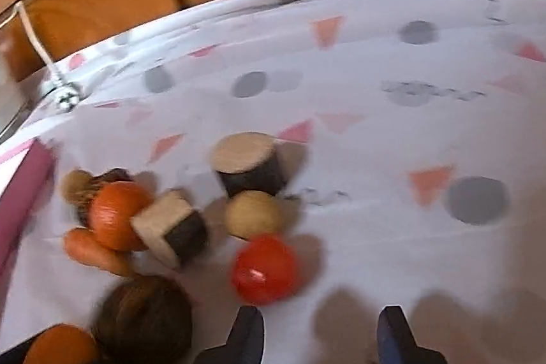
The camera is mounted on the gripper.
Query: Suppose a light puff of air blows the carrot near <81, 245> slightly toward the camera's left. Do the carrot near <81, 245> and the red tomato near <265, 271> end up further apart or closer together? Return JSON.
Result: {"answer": "further apart"}
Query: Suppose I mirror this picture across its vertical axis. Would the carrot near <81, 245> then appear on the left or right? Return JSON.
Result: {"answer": "right"}
